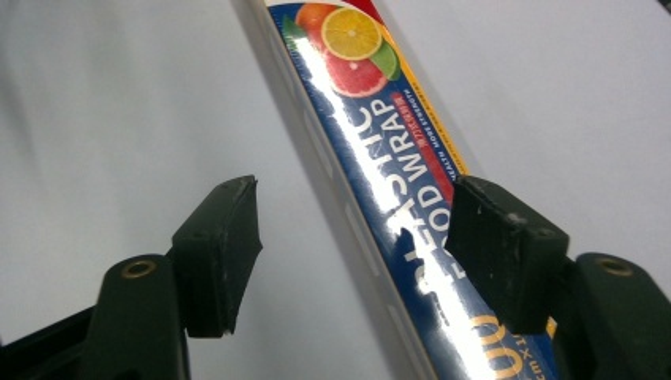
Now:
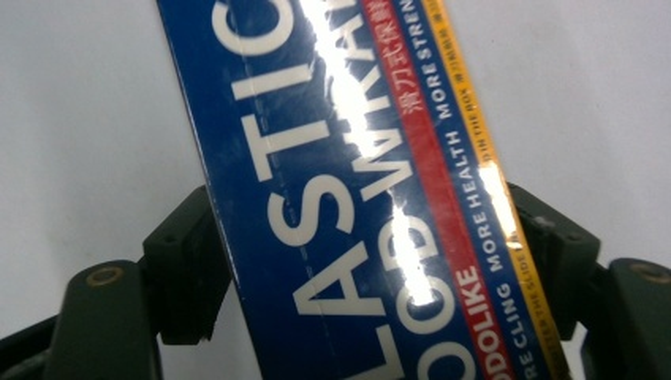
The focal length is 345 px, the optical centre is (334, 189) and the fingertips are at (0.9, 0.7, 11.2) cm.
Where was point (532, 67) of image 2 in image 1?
[491, 116]
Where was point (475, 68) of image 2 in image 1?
[456, 120]
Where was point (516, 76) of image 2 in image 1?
[482, 122]
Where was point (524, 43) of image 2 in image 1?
[483, 103]
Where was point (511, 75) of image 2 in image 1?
[479, 122]
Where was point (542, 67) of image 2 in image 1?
[497, 115]
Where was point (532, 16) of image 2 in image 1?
[485, 88]
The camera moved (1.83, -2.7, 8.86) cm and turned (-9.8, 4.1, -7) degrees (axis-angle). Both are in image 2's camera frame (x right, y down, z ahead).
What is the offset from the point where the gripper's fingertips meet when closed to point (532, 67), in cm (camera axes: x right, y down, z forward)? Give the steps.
Match in image 1: (491, 116)
Lens distortion: small
With the camera's turn undone = (491, 116) rotated by (9.8, -4.1, 7) degrees = (480, 74)
Parallax in x = 480 - 532 = -52 px
Pixels from centre = 480 - 334 = 146 px
Depth = (focal length * move right - pixels from centre * move ahead) / parallax = (345 * 1.83 - 146 * 8.86) / (-52) = (631.35 - 1293.56) / (-52) = -662.21 / (-52) = 12.7 cm
Right of the camera = (x - centre x) * depth / focal length = (532 - 334) * 12.7 / 345 = 7.3 cm
Down from the camera = (y - centre y) * depth / focal length = (67 - 189) * 12.7 / 345 = -4.5 cm
Offset = (right, down, depth) - fingertips = (7.3, -4.5, 12.7) - (0.9, 0.7, 11.2) = (6.4, -5.2, 1.5) cm
Would closing now pinch that exact spot? no
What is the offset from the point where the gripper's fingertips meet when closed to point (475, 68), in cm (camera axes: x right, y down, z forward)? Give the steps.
Match in image 1: (456, 120)
Lens distortion: small
With the camera's turn undone = (456, 120) rotated by (9.8, -4.1, 7) degrees = (445, 73)
Parallax in x = 445 - 475 = -30 px
Pixels from centre = 445 - 334 = 111 px
Depth = (focal length * move right - pixels from centre * move ahead) / parallax = (345 * 1.83 - 111 * 8.86) / (-30) = (631.35 - 983.46) / (-30) = -352.11 / (-30) = 11.7 cm
Right of the camera = (x - centre x) * depth / focal length = (475 - 334) * 11.7 / 345 = 4.8 cm
Down from the camera = (y - centre y) * depth / focal length = (68 - 189) * 11.7 / 345 = -4.1 cm
Offset = (right, down, depth) - fingertips = (4.8, -4.1, 11.7) - (0.9, 0.7, 11.2) = (3.9, -4.8, 0.5) cm
Would closing now pinch that exact spot? no
